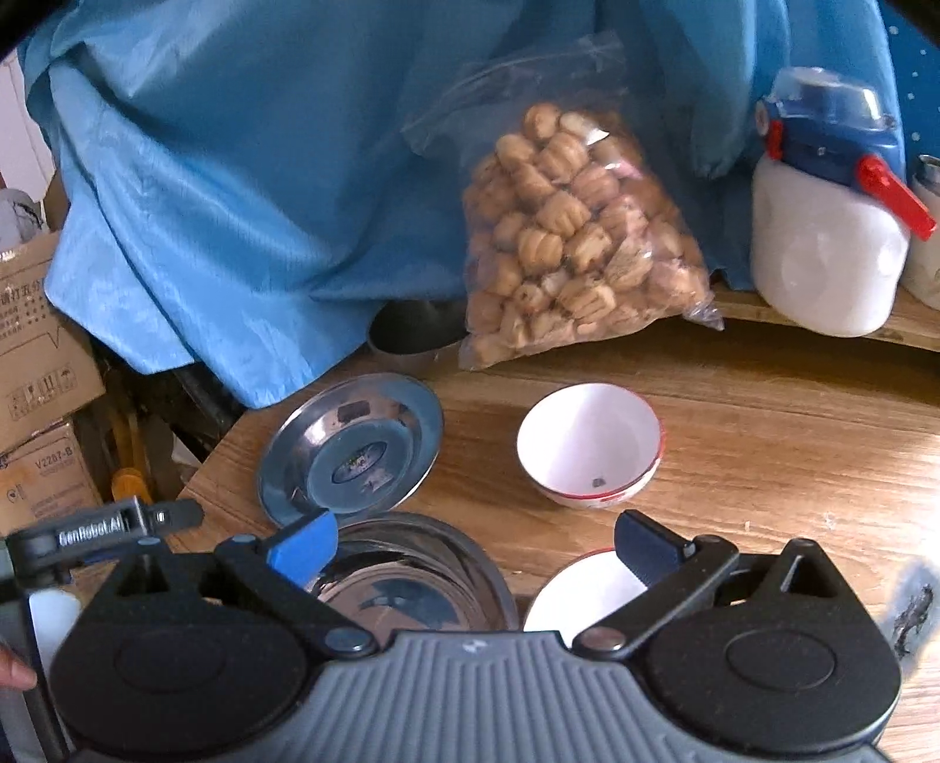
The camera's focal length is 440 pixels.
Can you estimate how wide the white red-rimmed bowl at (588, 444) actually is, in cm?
Around 8.6 cm.
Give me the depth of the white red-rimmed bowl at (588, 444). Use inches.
Around 10.5 in.
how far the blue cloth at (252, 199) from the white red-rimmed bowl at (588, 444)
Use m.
Around 0.370 m.
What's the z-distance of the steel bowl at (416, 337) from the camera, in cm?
Around 38.2 cm.
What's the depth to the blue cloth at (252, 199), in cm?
Around 34.5 cm.
